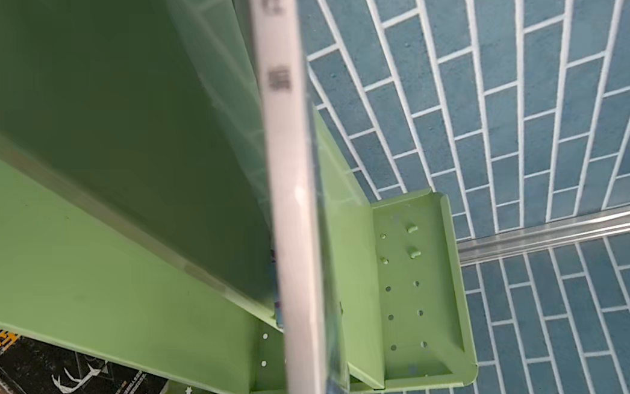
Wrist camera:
How far does the camera sit from the spot at pixel column 455, row 56 (cm)? Round it. 45cm
Does the spot at pixel column 541, row 50 or the spot at pixel column 434, row 359 sit farther from the camera? The spot at pixel column 541, row 50
Which one is less deep in the scene, the spot at pixel column 605, row 35 or the spot at pixel column 523, row 200? The spot at pixel column 605, row 35
Measure the straight-line distance from the spot at pixel column 523, row 200 to the spot at pixel column 455, row 56. Answer in cm. Round it. 33cm
